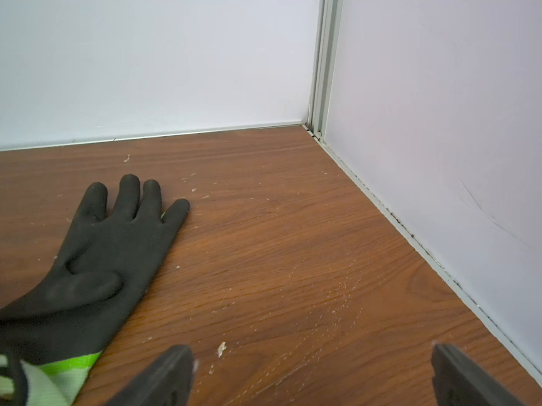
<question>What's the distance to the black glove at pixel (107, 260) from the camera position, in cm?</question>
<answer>About 25.9 cm.</answer>
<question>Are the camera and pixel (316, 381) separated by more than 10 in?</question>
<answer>No.</answer>
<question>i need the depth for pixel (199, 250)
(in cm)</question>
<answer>About 29.0 cm.</answer>
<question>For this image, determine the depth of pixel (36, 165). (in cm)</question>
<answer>About 41.8 cm.</answer>
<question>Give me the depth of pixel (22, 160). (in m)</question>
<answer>About 0.426 m.</answer>
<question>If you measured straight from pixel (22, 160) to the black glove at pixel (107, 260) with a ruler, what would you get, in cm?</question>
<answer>About 28.7 cm.</answer>
